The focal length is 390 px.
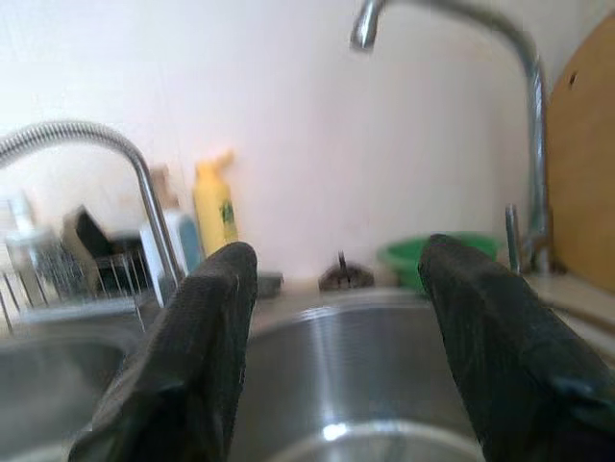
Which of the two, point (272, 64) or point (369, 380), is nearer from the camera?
point (369, 380)

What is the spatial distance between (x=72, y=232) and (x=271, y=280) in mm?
269

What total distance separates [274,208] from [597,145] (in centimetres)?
39.8

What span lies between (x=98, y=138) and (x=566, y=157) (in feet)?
1.77

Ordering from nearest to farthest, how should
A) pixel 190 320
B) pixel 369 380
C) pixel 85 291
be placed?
1. pixel 190 320
2. pixel 369 380
3. pixel 85 291

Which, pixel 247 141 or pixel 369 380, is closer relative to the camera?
pixel 369 380

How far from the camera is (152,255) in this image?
1.713ft

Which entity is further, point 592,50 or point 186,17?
point 186,17

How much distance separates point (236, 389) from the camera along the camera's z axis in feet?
0.25

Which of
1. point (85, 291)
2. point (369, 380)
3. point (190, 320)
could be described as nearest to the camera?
point (190, 320)

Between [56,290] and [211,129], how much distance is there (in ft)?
1.02

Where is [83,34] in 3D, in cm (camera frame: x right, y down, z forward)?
(-31.5, -26.7, 54.5)

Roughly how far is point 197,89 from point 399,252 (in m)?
0.36

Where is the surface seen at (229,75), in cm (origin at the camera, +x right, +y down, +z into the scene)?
(-11.0, -20.9, 54.6)

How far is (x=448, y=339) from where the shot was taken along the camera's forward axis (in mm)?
83

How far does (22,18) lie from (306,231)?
19.46 inches

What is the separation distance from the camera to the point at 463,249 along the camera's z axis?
0.09 metres

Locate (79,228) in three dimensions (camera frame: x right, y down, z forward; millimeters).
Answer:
(-301, 5, 512)

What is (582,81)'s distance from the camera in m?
0.45

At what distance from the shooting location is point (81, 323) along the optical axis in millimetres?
496

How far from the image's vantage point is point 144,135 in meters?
0.56

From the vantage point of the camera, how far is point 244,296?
0.08 metres

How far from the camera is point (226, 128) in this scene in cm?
55.6
